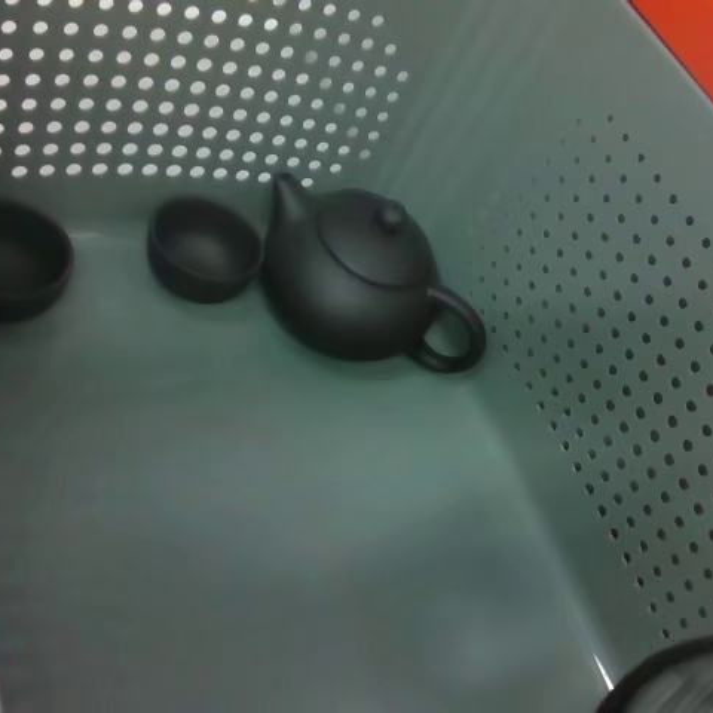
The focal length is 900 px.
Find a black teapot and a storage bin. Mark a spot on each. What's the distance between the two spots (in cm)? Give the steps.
Black teapot: at (351, 274), depth ≈ 35.5 cm
Storage bin: at (214, 516), depth ≈ 31.8 cm
Gap in the image plane ≈ 10.1 cm
Depth gap = 35.5 - 31.8 = 3.7 cm
Straight-line distance = √(gap in the image plane² + depth gap²) = √(10.1² + 3.7²) = 10.8 cm
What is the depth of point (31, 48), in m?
0.29
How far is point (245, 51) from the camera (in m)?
0.33
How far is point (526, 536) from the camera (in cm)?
37.3
